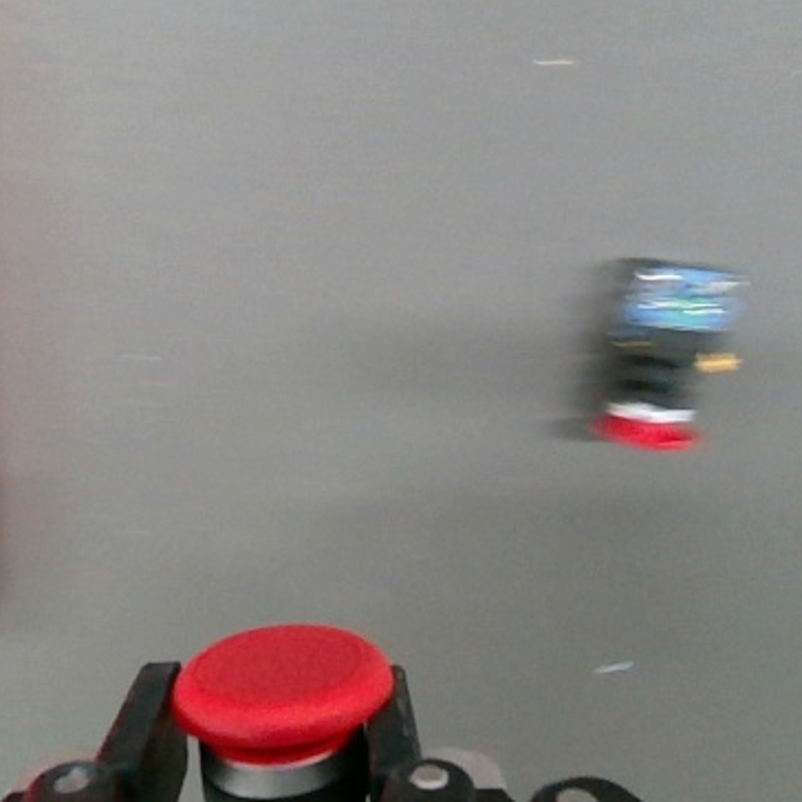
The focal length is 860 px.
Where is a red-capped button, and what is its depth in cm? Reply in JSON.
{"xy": [280, 688], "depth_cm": 13.8}
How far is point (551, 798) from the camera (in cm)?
11.1
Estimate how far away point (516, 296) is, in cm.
36.8
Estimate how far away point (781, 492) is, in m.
0.402
